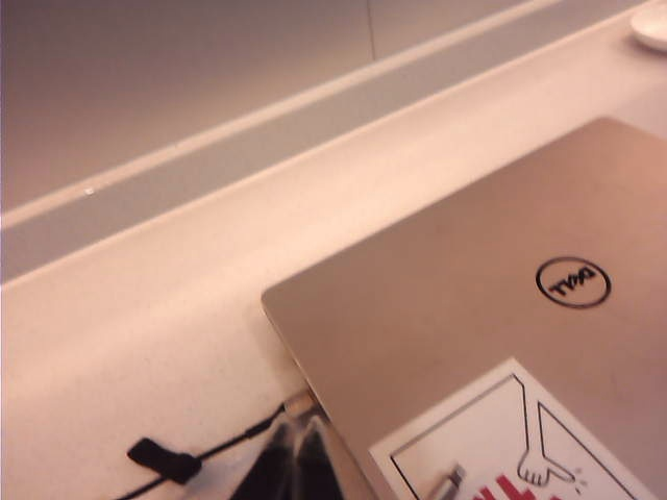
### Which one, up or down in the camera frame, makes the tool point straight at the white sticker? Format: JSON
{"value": "down"}

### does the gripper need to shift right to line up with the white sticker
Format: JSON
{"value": true}

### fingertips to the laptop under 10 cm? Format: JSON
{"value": false}

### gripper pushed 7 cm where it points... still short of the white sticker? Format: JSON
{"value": true}

